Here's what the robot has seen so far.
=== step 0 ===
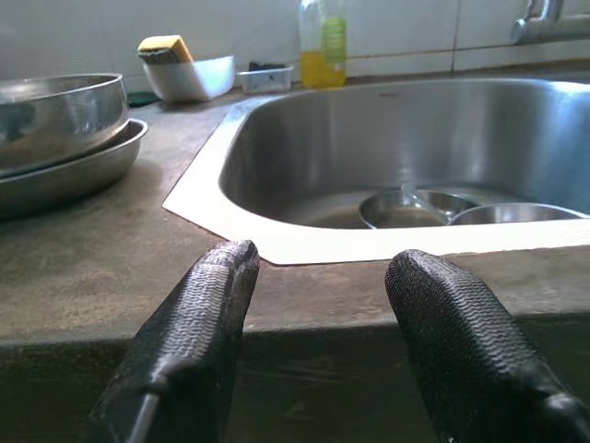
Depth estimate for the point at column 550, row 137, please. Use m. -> It's about 0.514 meters away.
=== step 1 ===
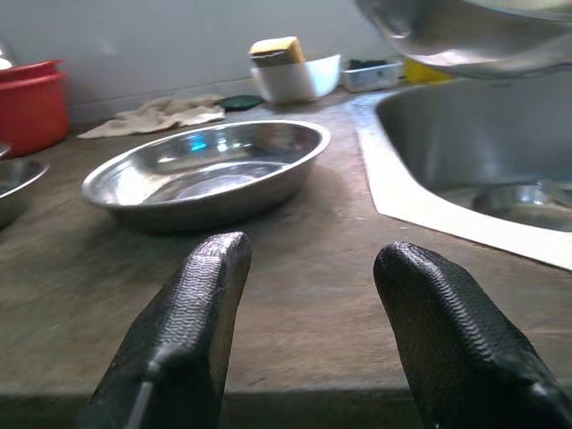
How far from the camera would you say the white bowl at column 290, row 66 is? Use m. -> I'd estimate 0.492 meters.
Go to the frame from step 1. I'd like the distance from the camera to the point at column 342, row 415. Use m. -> 0.116 meters from the camera.
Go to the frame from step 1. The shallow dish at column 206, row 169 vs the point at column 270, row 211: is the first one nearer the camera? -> nope
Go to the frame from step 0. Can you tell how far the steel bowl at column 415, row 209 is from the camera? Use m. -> 0.571 meters, roughly.
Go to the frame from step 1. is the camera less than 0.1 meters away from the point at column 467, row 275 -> yep
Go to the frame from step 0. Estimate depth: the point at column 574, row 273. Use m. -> About 0.142 meters from the camera.
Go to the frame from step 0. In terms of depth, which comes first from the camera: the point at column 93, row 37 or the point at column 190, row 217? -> The point at column 190, row 217 is the nearer one.
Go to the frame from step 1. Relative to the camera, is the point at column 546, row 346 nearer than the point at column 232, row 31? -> yep
